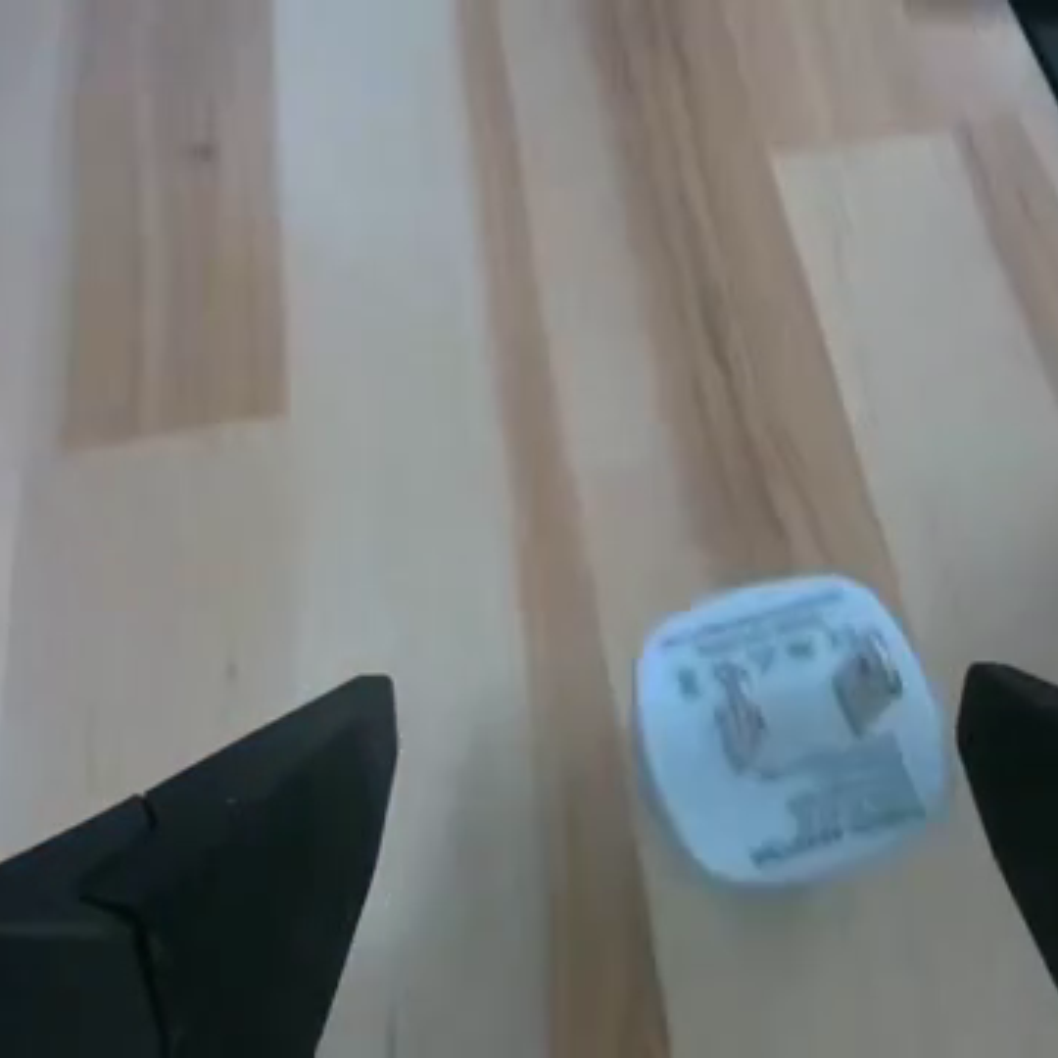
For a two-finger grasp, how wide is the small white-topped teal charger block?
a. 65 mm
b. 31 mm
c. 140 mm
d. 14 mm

b

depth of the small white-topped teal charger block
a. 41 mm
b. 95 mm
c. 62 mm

b

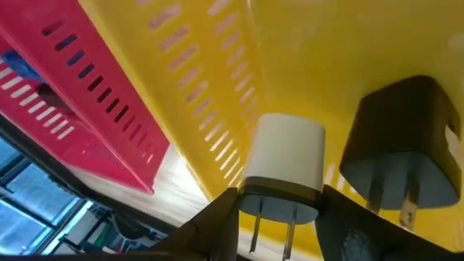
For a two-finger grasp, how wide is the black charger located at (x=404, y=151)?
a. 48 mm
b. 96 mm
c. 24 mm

a

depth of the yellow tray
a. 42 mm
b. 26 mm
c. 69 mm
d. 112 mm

d

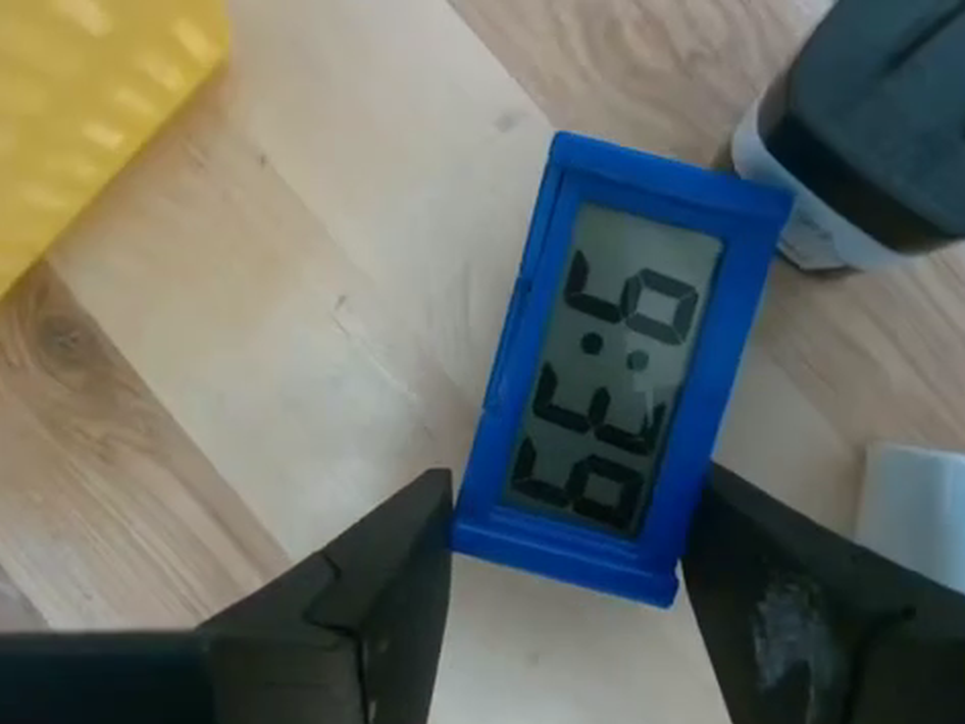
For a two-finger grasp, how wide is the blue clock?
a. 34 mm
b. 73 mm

a

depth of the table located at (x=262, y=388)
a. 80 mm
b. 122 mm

b

